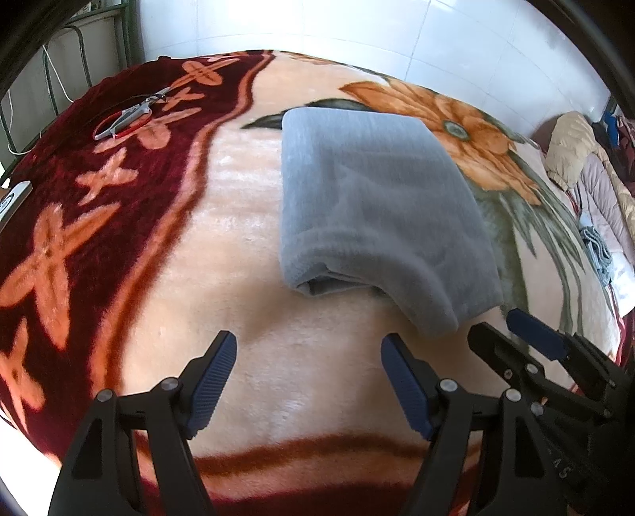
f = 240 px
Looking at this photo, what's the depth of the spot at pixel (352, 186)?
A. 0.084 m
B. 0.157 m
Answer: B
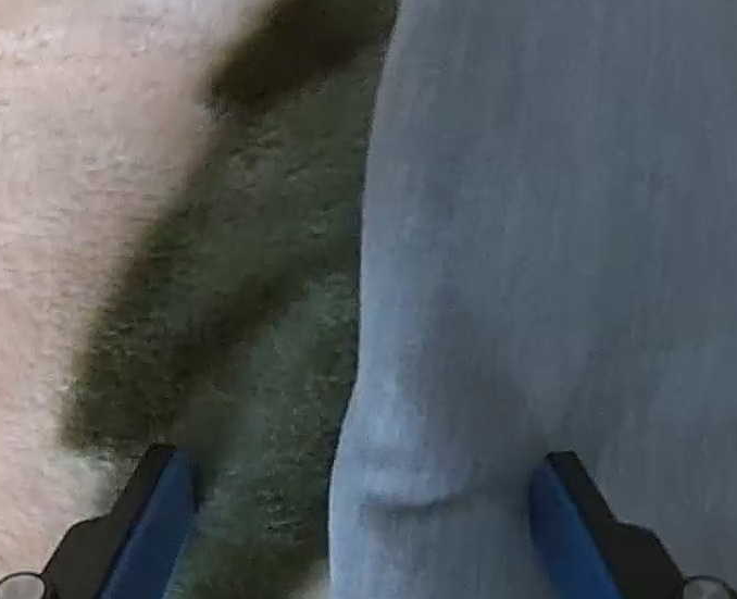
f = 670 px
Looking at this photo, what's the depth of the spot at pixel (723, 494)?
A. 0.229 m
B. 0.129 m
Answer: B
